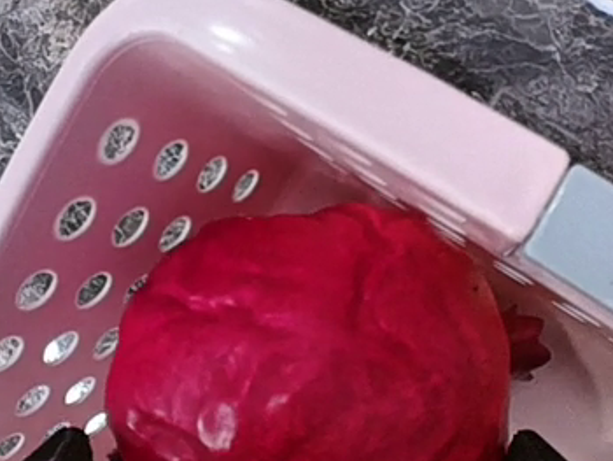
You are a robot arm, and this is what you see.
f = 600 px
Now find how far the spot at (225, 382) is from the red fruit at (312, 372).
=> 0.5 in.
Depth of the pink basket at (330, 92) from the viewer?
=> 2.7 in.
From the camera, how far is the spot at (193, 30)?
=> 2.9 in.
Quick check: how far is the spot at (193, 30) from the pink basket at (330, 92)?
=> 0.8 in.
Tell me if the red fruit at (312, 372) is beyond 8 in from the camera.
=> No.
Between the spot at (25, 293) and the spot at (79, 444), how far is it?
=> 1.1 in.
